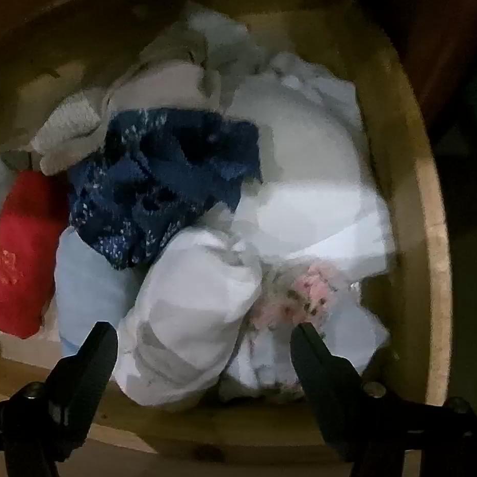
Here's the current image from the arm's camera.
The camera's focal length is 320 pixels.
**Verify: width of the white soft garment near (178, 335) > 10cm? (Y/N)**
N

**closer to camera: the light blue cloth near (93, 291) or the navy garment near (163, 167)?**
navy garment

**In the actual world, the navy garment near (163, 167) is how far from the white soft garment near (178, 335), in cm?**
7.1

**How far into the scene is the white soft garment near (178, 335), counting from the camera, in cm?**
13.3

